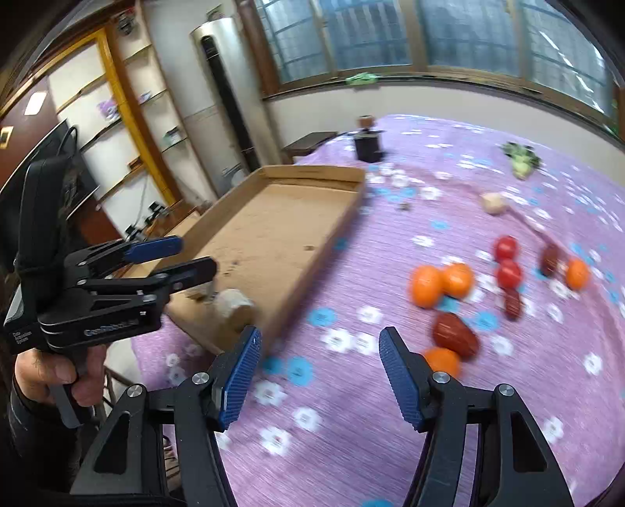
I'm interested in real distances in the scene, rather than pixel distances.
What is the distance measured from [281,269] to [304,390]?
139 mm

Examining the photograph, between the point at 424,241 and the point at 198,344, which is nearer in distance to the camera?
the point at 198,344

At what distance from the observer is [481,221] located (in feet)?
0.825

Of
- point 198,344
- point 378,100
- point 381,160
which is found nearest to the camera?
point 198,344

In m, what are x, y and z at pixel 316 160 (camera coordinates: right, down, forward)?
(-0.005, -0.227, 0.469)

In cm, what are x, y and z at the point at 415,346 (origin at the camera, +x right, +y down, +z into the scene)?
(7.9, 6.3, 17.8)

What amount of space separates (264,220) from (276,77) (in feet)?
6.791

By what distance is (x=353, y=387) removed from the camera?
0.168 m

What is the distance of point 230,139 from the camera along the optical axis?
1.727m

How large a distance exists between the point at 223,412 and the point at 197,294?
0.221 m

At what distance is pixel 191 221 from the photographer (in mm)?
1580

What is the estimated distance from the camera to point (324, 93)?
4.529ft

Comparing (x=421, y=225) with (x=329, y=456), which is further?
(x=421, y=225)

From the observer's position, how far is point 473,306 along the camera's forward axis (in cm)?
18.5

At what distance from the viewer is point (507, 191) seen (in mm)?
282

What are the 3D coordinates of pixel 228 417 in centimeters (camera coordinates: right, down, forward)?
(-3.0, 5.0, 6.5)

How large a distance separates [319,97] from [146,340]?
1.802m

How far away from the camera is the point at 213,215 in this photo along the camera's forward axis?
34.5cm

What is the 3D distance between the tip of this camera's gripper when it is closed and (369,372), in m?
0.073

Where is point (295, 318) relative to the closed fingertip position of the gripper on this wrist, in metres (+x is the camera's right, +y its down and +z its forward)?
(-0.023, 0.011, 0.097)

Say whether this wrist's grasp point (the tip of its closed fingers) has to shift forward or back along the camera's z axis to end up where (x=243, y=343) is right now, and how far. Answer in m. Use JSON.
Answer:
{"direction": "back", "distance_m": 0.033}

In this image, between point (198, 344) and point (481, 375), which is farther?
point (198, 344)

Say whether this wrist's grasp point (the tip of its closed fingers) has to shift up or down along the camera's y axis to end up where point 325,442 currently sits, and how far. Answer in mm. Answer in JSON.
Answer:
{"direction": "down", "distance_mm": 88}

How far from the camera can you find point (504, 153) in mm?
372

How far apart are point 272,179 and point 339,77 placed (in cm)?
150.5

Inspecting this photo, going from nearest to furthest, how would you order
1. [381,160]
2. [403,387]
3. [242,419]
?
[403,387] → [242,419] → [381,160]

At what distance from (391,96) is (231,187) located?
65.07 inches
